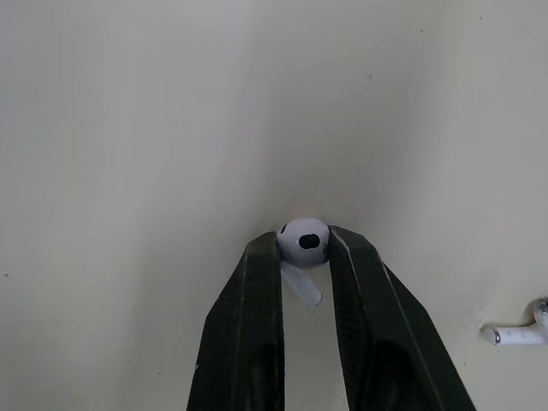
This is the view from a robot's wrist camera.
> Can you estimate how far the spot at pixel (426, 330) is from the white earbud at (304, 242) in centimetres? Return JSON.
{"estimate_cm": 4.0}
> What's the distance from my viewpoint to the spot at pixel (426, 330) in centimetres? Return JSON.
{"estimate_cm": 6.3}
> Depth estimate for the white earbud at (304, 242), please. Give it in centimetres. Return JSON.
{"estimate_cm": 9.5}
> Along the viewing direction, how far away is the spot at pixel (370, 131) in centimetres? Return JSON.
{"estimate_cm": 9.2}
